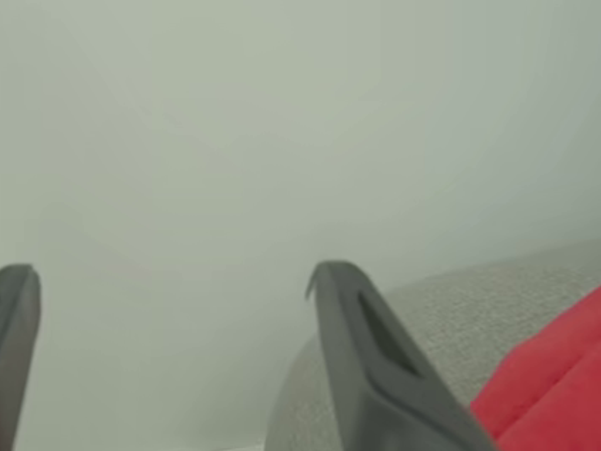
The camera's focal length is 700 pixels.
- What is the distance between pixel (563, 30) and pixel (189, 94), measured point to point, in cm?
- 24.9 cm
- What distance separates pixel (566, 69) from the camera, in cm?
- 51.8 cm
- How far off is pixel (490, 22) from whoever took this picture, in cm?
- 48.7 cm
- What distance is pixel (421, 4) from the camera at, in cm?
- 46.9 cm
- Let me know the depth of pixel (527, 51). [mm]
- 504 mm
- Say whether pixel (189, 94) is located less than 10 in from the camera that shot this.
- No
